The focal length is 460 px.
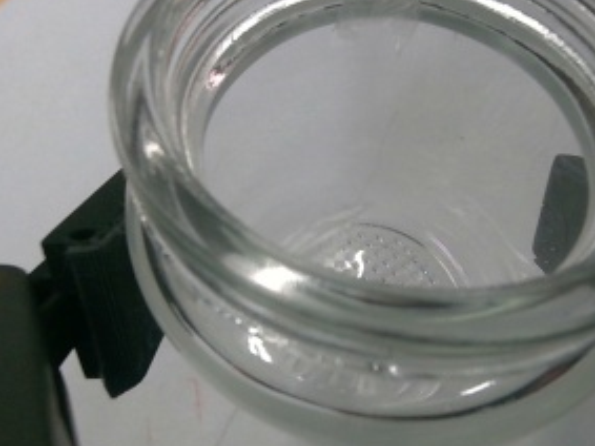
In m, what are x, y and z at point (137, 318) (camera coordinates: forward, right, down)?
(0.085, -0.028, 0.017)

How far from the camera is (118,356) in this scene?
0.083m

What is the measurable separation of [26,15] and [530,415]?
39.6 cm

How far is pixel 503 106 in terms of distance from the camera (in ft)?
0.864

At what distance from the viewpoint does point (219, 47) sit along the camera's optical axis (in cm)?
12.8

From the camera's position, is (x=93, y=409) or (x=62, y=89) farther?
(x=62, y=89)

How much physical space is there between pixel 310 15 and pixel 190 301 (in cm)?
10.3

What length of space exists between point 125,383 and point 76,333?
0.013 meters

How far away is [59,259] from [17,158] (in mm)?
244

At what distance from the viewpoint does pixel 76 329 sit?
82mm

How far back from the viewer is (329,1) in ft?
0.456

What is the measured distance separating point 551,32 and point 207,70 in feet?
0.319

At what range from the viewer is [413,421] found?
0.069 m

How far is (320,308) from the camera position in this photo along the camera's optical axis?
0.215 feet

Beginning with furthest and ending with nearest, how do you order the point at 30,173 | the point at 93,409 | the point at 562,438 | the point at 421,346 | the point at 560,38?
the point at 30,173
the point at 93,409
the point at 562,438
the point at 560,38
the point at 421,346

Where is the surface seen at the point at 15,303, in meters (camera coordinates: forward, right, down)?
(0.070, -0.040, 0.012)

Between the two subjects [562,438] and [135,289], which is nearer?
[135,289]

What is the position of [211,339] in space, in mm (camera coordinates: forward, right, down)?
(76, -14, 19)

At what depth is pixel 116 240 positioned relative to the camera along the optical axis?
80 millimetres

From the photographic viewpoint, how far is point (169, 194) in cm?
8.0

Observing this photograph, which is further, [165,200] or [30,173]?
[30,173]

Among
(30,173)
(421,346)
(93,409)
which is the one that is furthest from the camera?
(30,173)
